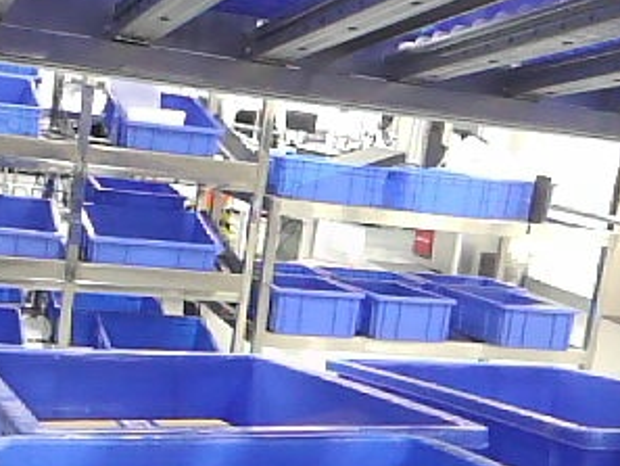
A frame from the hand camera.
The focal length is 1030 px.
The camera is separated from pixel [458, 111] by 118 centimetres.
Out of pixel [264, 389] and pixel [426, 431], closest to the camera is pixel [426, 431].
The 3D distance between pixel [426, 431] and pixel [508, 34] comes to 38 centimetres.
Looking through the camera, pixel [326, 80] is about 110 centimetres away.
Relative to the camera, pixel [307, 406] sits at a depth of 99 centimetres.
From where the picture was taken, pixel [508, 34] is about 94 centimetres away.
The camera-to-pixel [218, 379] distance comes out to 105 centimetres.
